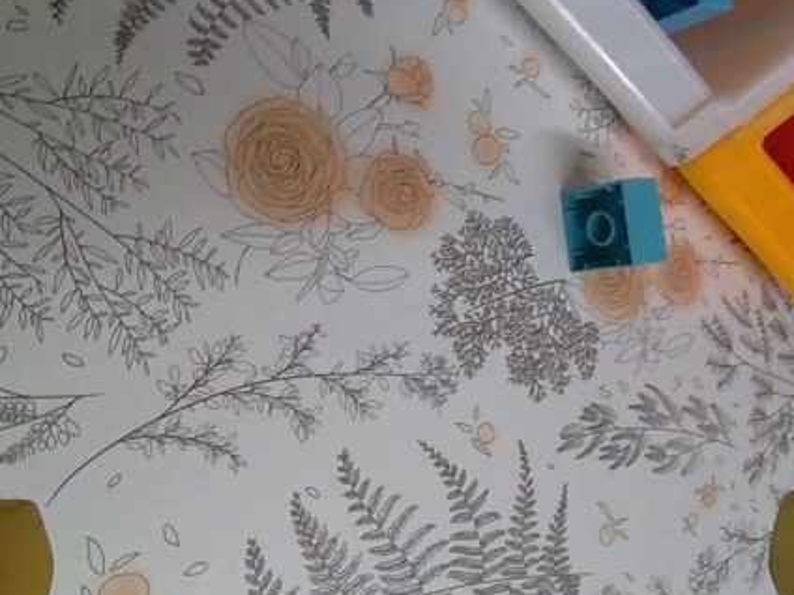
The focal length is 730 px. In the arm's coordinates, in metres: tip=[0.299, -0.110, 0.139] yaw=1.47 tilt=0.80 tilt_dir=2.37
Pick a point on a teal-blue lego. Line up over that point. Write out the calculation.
Teal-blue lego: at (611, 221)
Going straight down, the gripper lands at: (158, 446)
Gap right in the picture ≈ 0.154 m
Gap up in the picture ≈ 0.073 m
Picture right, in the arm's axes = (cos(yaw), sin(yaw)) = (cos(1.47), sin(1.47)) = (0.101, 0.995)
Picture up, in the arm's axes = (-sin(yaw), cos(yaw)) = (-0.995, 0.101)
Move = gap right × picture right + gap up × picture up = 0.154 × (0.101, 0.995) + 0.073 × (-0.995, 0.101) = (-0.057, 0.161) m
New position = tip + move = (0.299, -0.110) + (-0.057, 0.161) = (0.242, 0.051) m
Distance to move = √((-0.057)² + 0.161²) = 0.171 m
Lined up before the move (within 0.02 m)? 0.171 ≥ 0.02, so no
